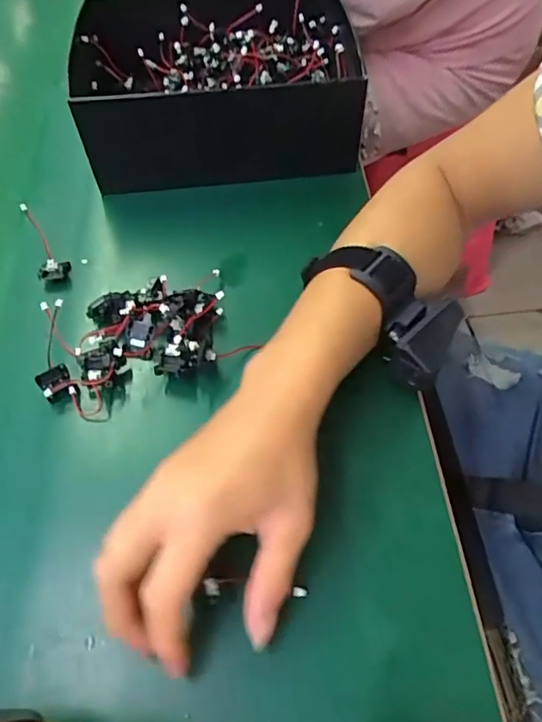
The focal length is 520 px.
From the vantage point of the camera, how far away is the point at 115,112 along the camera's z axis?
16.09 inches

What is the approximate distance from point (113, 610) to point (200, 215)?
1.045 feet

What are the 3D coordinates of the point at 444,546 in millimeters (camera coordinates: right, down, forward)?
(107, 115, 319)

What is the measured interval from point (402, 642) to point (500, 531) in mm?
155

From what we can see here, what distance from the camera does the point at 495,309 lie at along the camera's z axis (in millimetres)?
1244

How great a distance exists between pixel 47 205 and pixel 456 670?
499 mm

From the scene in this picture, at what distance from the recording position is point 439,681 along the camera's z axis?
265mm

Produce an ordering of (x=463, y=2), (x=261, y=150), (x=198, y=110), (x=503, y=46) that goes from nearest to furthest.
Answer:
(x=198, y=110) < (x=261, y=150) < (x=463, y=2) < (x=503, y=46)

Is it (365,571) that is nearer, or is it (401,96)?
(365,571)

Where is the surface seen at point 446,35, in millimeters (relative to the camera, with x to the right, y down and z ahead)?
(256, -473, 764)

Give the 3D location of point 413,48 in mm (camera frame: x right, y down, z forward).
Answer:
(207, -454, 764)

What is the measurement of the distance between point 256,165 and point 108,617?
37.1 cm

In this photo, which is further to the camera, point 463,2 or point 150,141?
point 463,2

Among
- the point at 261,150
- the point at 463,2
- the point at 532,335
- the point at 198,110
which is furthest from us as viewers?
the point at 532,335

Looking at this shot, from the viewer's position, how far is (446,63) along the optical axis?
2.605 ft

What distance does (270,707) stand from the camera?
251mm

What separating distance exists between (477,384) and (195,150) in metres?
0.312

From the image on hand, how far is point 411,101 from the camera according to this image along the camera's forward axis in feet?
2.656

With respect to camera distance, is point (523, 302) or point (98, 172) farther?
point (523, 302)

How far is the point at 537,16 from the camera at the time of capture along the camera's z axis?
0.795 metres

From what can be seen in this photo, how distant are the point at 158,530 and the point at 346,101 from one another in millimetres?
354

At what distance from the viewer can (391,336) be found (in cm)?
32.8

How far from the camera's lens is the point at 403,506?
0.327 m
